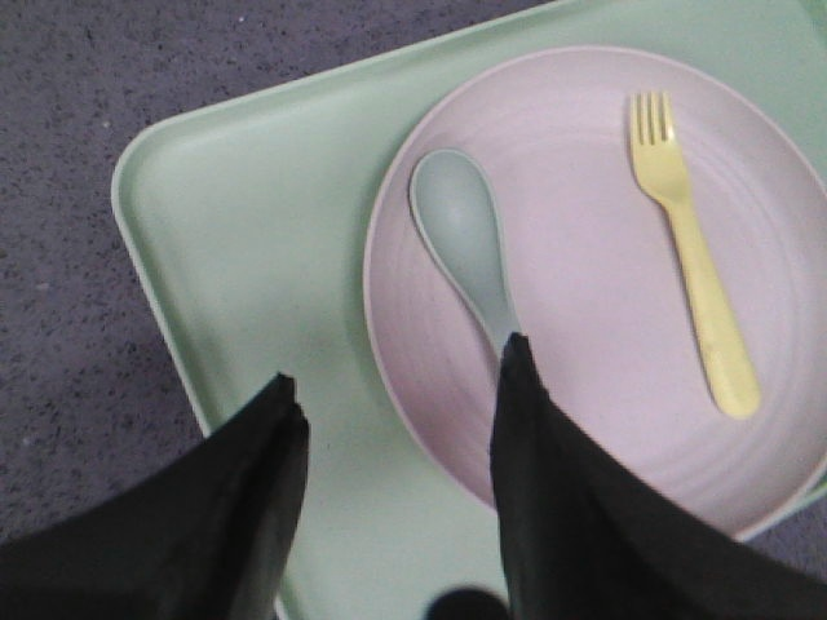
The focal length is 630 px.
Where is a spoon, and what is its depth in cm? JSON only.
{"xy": [452, 196], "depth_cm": 26.6}
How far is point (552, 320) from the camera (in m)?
0.282
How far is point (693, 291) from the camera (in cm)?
29.0
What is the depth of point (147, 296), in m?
0.247
